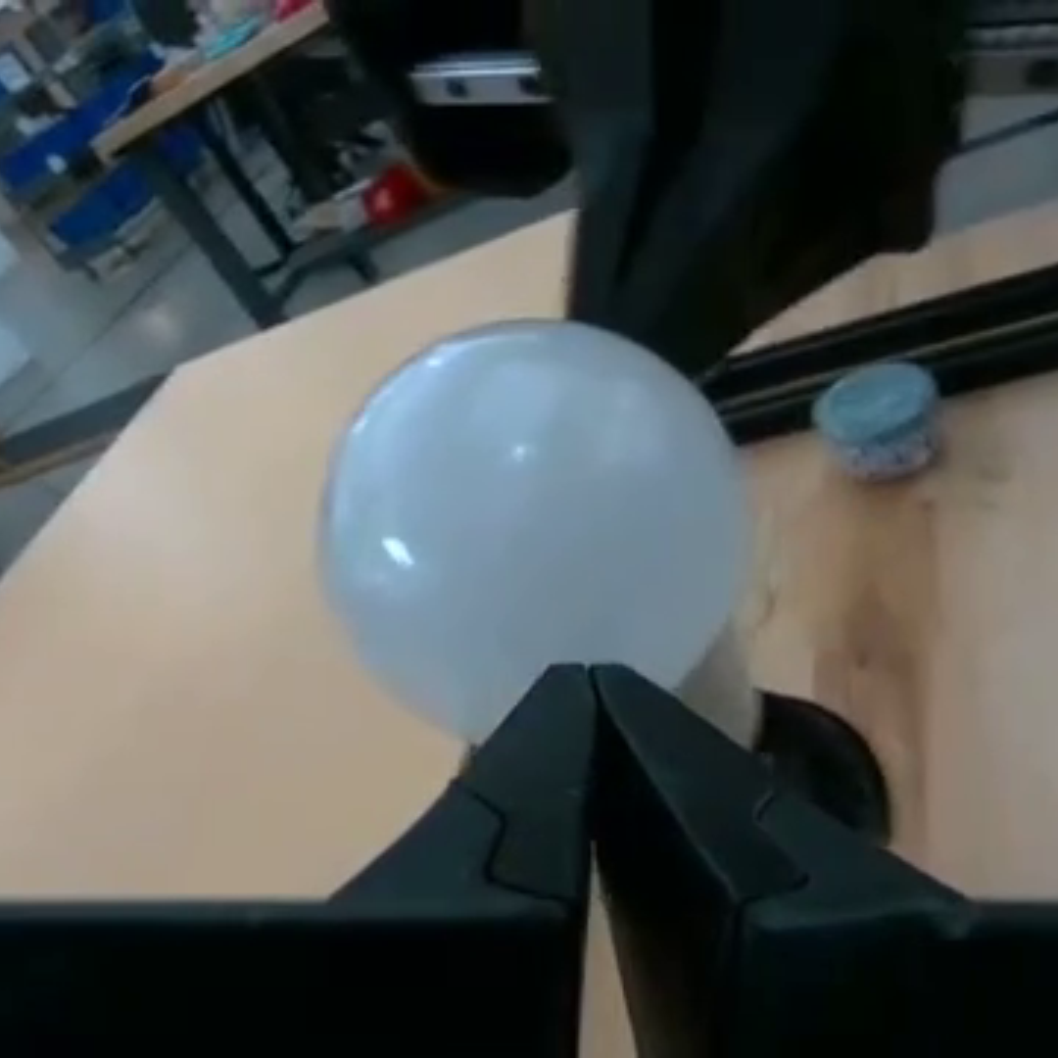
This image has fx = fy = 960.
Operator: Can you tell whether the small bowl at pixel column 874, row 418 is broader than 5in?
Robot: no
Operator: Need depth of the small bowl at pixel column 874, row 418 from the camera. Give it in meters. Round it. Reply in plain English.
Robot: Looking through the camera, the small bowl at pixel column 874, row 418 is about 0.48m away.
